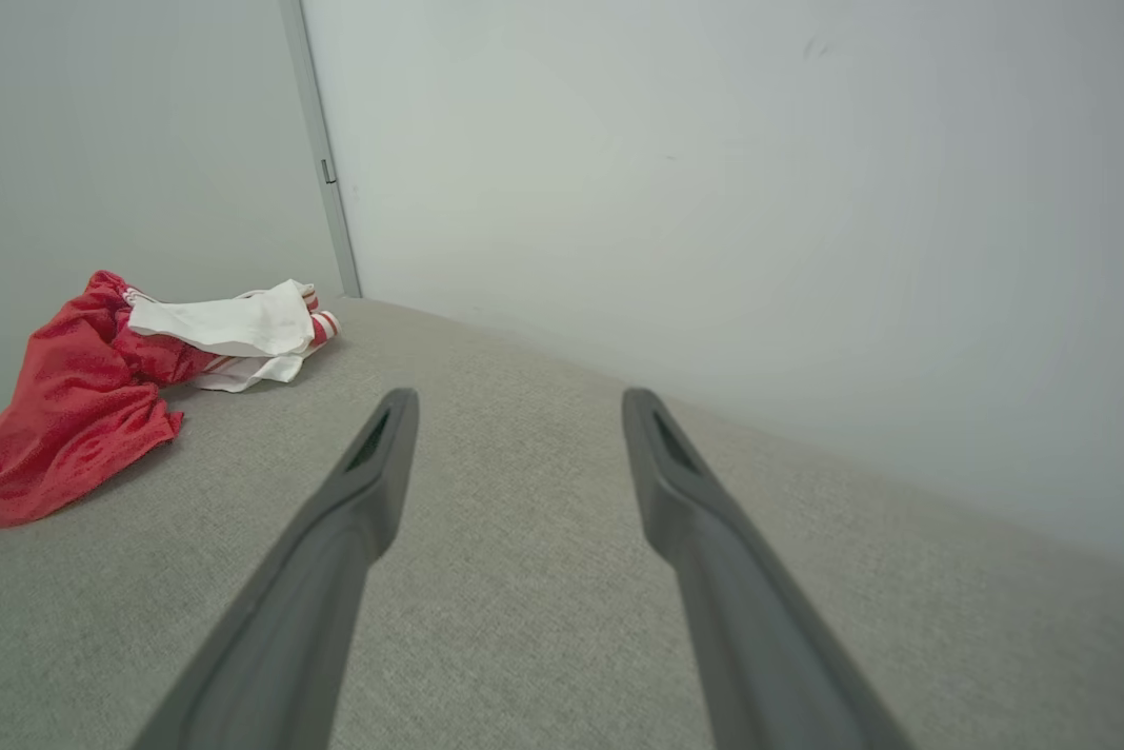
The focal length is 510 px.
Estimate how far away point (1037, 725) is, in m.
0.193
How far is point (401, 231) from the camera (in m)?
0.781
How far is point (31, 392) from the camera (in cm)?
32.1
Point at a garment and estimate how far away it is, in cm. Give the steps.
Position in the image: (82, 422)
Endpoints: (19, 378), (127, 466)
Apparent size = sqrt((127 - 19)^2 + (466 - 378)^2) = 139 px
True size ≈ 9.2 cm
Depth = focal length * true size / apparent size = 510 * 9.2 / 139 = 33.8 cm
